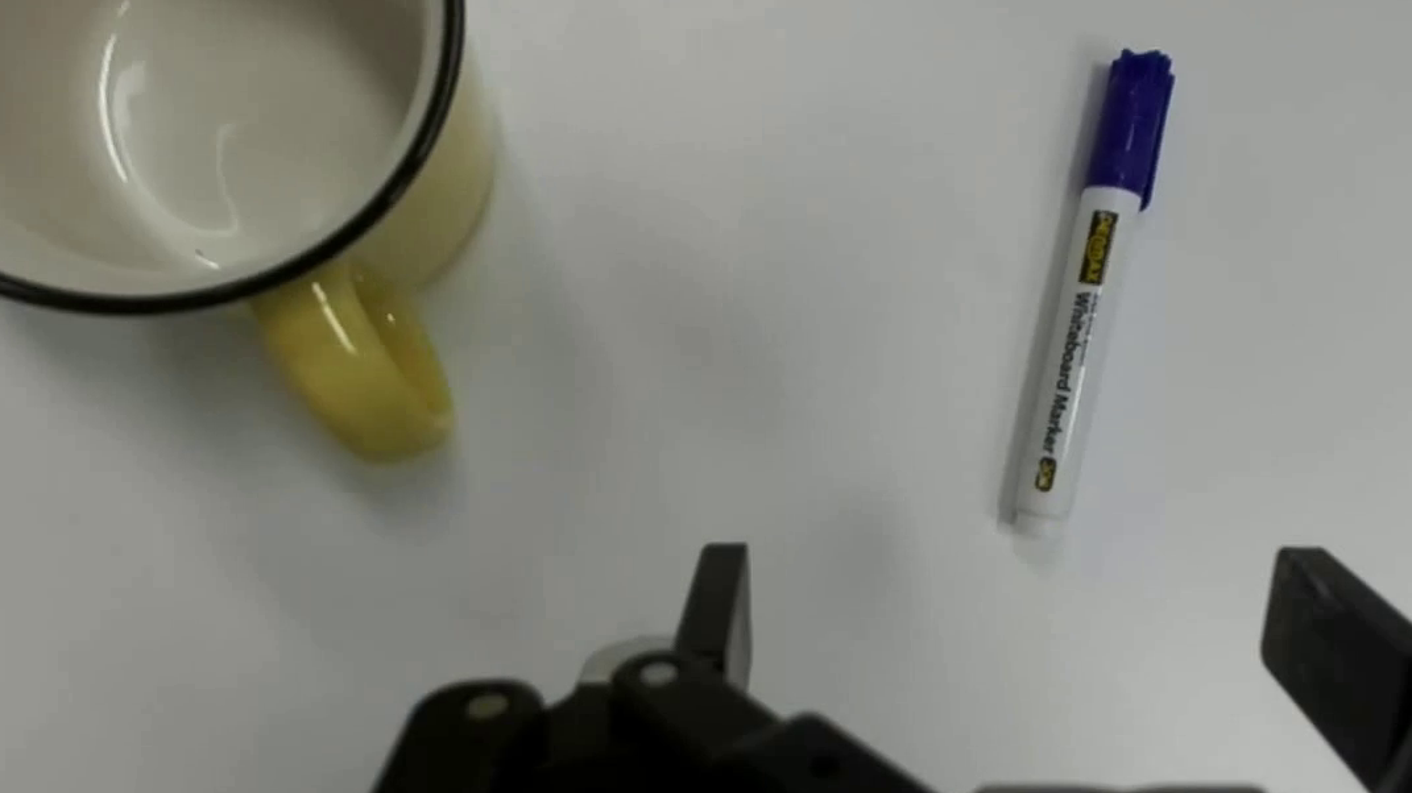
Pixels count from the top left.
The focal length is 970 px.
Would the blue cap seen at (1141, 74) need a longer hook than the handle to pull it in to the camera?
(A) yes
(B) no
(A)

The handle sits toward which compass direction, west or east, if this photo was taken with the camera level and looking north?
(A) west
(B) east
(A)

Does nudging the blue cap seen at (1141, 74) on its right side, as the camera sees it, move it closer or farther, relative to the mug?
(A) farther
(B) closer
(B)

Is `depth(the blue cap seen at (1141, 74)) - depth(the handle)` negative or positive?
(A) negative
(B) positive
(B)

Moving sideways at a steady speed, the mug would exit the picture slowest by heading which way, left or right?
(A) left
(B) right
(B)

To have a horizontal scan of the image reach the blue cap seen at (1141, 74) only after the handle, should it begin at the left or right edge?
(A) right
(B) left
(B)

